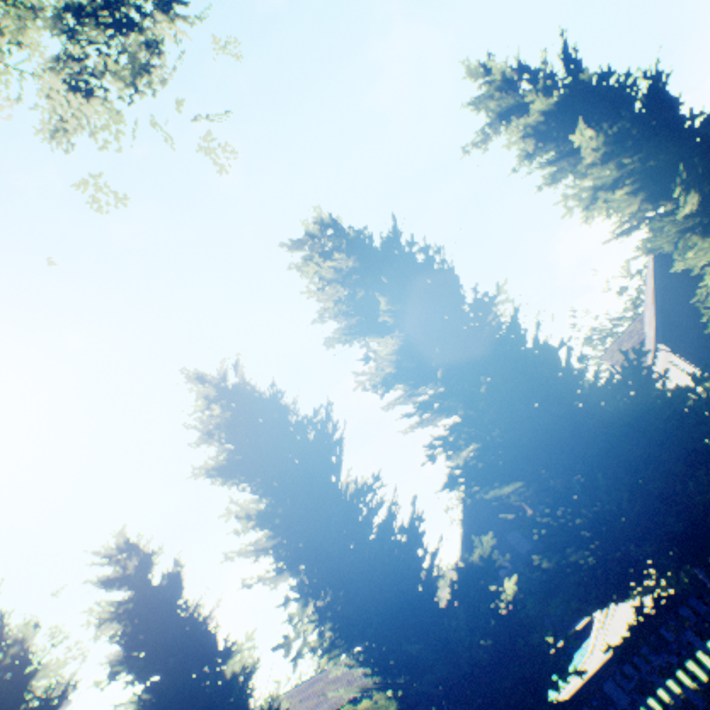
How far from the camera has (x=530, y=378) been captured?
1014 cm

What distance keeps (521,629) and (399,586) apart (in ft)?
8.09

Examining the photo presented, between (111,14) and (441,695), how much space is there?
1280 cm

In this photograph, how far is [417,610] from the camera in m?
11.1

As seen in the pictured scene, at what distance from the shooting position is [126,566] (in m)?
14.3

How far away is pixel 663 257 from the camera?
110 feet

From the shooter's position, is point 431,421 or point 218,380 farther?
point 218,380

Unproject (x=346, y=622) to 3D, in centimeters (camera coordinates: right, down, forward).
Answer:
(-17, 517, 1079)

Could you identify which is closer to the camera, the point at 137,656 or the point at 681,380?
the point at 137,656

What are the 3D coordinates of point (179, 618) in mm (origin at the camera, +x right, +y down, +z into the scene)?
(-4153, 6212, 13010)

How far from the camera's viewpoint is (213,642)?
525 inches

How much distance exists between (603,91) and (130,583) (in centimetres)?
1605

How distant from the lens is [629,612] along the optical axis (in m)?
20.6

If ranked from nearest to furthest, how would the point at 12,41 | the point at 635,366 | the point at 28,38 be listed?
the point at 28,38 → the point at 635,366 → the point at 12,41

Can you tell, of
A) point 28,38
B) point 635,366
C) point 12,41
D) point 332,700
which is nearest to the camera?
point 28,38

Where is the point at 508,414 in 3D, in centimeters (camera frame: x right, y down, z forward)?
(303, 115, 1093)

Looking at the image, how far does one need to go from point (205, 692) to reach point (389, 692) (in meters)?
4.02

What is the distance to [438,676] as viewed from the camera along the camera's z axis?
10.2 metres

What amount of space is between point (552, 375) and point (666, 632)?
4.49 metres

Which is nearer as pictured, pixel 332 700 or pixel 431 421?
pixel 431 421

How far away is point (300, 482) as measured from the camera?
1223 centimetres

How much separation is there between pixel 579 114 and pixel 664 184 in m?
2.56

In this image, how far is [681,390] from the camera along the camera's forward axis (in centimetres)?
1001
